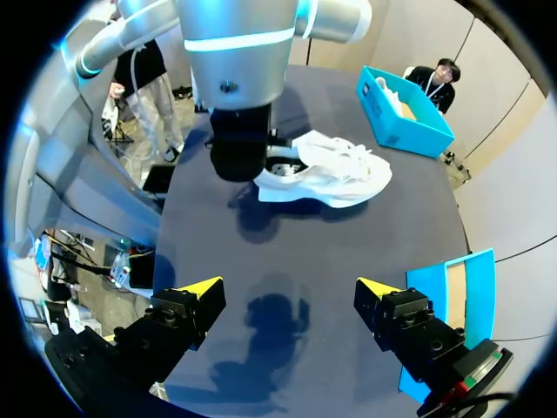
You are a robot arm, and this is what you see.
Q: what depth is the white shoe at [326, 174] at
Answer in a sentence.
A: The depth of the white shoe at [326, 174] is 306 millimetres.
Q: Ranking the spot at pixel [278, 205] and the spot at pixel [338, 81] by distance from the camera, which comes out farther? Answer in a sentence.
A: Of the spot at pixel [278, 205] and the spot at pixel [338, 81], the one with the larger depth is the spot at pixel [338, 81].
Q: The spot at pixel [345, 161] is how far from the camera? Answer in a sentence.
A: Measured from the camera, the spot at pixel [345, 161] is 314 millimetres away.
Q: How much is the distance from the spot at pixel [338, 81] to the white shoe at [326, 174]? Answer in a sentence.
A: The distance separating the spot at pixel [338, 81] and the white shoe at [326, 174] is roughly 701 millimetres.
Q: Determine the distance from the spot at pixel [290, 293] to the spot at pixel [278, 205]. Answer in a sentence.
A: Between the spot at pixel [290, 293] and the spot at pixel [278, 205], the distance is 205 millimetres.
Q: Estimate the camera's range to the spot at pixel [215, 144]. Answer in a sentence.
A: The spot at pixel [215, 144] appears at a camera distance of 205 millimetres.
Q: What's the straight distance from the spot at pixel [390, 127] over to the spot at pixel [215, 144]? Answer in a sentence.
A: The straight-line distance between the spot at pixel [390, 127] and the spot at pixel [215, 144] is 507 millimetres.
